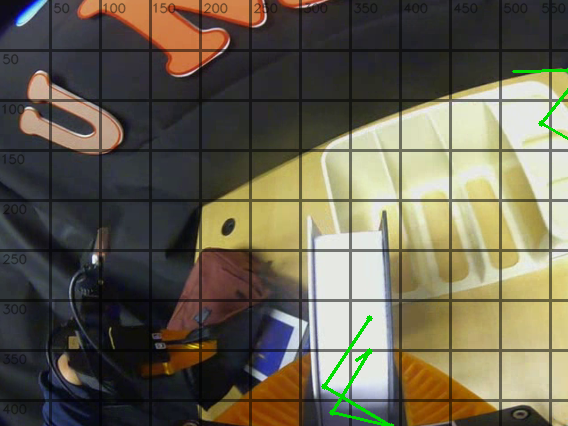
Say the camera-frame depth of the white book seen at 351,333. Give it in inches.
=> Approximately 4.2 inches
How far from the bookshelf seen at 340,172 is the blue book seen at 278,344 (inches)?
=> Approximately 13.7 inches
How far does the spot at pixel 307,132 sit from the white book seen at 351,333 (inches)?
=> Approximately 21.1 inches
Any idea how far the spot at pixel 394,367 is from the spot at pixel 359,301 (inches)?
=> Approximately 1.5 inches
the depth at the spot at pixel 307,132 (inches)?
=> Approximately 22.8 inches
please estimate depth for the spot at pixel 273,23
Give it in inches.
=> Approximately 12.6 inches
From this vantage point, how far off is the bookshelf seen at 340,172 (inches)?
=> Approximately 16.7 inches
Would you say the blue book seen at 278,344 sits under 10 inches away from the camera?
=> No
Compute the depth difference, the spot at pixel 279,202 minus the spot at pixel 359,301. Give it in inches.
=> Approximately 22.4 inches
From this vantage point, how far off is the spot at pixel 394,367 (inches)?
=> Approximately 3.8 inches
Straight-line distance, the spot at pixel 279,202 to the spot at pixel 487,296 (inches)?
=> Approximately 19.5 inches
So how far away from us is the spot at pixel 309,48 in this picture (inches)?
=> Approximately 14.5 inches
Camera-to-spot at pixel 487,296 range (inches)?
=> Approximately 13.1 inches
